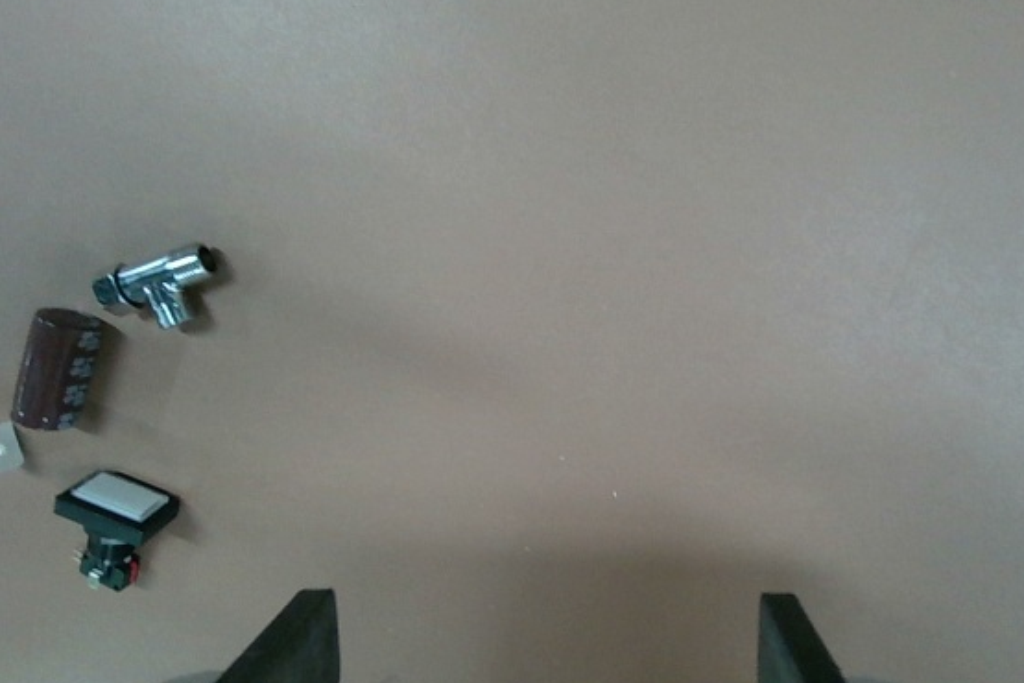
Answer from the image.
If this image were displayed mirrored, would the metal fitting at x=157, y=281 show up on the right or left half?
Answer:
right
If air were blown at the metal fitting from the outside inward toward the photo's middle, which way would the metal fitting be pushed, right or left?
Answer:
right
